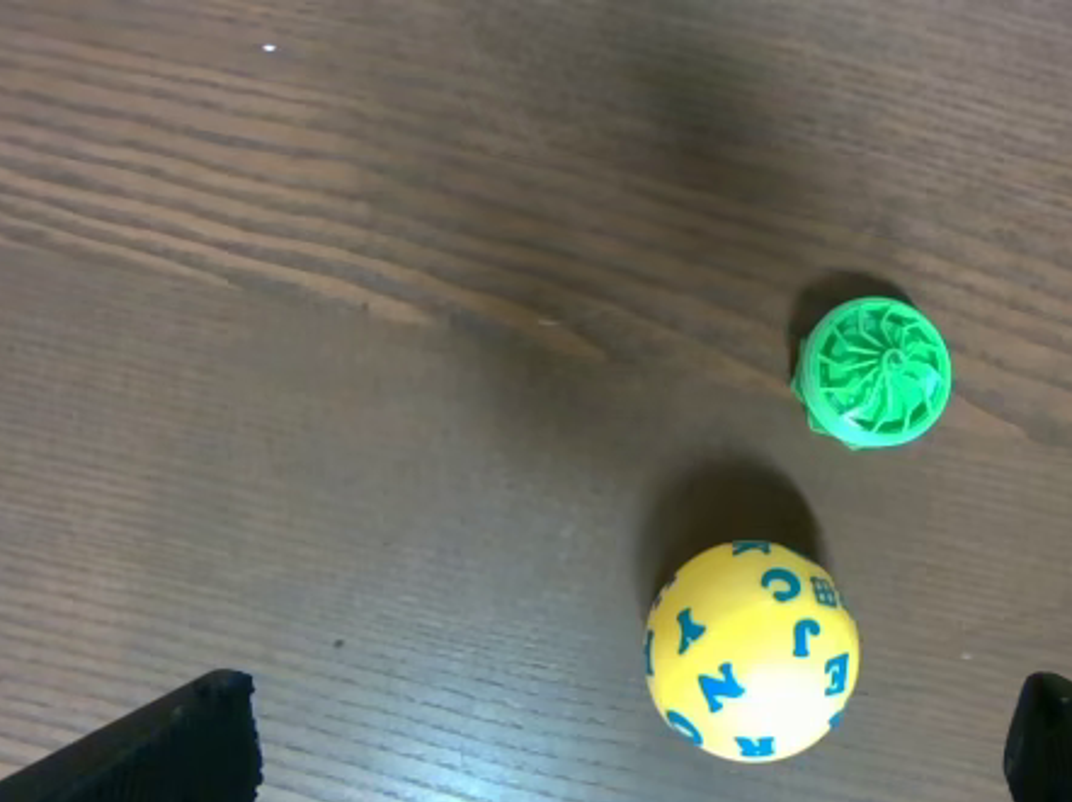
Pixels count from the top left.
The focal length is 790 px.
Query: What's the grasp width for the green toy seen at (876,374)?
Result: 0.053 m
Query: Q: distance between the ball seen at (755,652) and the green toy seen at (876,374)?
Result: 0.105 m
Query: Say the depth of the green toy seen at (876,374).
Result: 0.263 m
